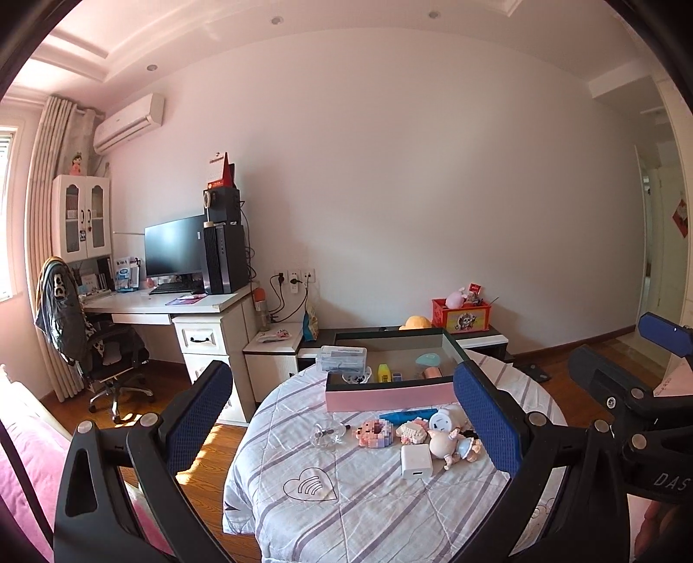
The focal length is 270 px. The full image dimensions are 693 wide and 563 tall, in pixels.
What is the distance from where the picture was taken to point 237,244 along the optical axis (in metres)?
1.411

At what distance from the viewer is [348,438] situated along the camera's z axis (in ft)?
1.187

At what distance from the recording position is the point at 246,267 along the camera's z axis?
1543mm

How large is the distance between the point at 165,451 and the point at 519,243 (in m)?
1.975

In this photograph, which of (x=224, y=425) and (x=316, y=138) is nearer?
(x=224, y=425)

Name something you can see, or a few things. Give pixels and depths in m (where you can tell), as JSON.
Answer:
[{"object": "office chair", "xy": [108, 360]}, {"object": "striped bed cover", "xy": [347, 511], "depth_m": 0.226}, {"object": "pink box", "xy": [390, 395], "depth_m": 0.423}, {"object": "white charger cube", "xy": [416, 461], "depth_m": 0.280}, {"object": "white desk", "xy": [148, 304], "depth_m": 1.219}, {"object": "clear plastic case", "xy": [342, 360]}]

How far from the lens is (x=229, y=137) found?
1.488 m

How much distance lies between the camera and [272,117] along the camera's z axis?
4.774 ft

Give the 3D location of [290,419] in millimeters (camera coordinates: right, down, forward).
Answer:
(-86, 228, 410)

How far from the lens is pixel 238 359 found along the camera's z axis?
1.277 m

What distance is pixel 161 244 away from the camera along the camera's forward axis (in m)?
1.469

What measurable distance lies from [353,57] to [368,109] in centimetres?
47.7

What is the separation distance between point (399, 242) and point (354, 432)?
52.55 inches

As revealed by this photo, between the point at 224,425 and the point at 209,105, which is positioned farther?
the point at 209,105

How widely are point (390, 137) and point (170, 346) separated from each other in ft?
7.332

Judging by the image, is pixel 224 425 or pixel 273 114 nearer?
pixel 224 425

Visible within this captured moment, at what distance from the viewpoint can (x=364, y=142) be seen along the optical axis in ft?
4.814

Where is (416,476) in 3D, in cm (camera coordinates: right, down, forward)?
(9.8, 24.6, 27.0)
